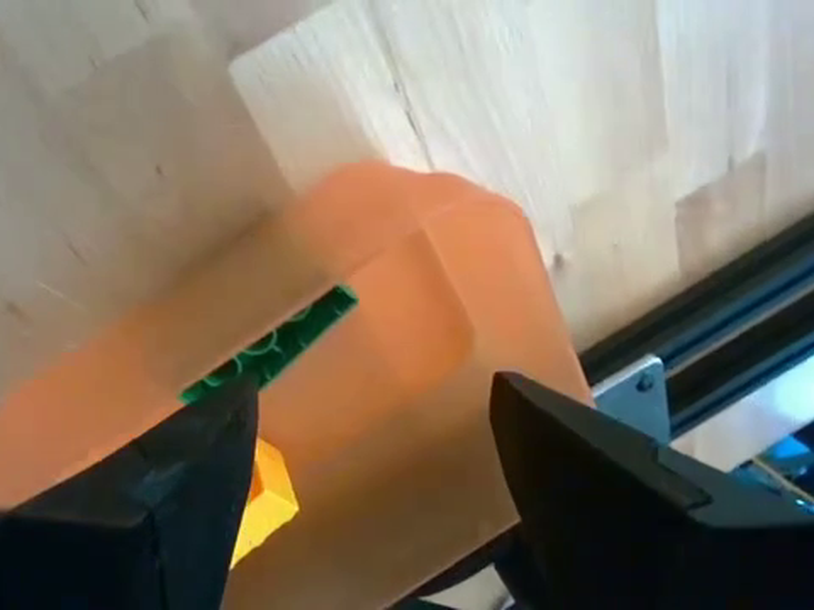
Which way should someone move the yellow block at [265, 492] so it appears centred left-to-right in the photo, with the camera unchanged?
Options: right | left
right
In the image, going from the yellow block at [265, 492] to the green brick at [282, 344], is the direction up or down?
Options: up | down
up
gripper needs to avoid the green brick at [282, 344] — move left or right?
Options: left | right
right
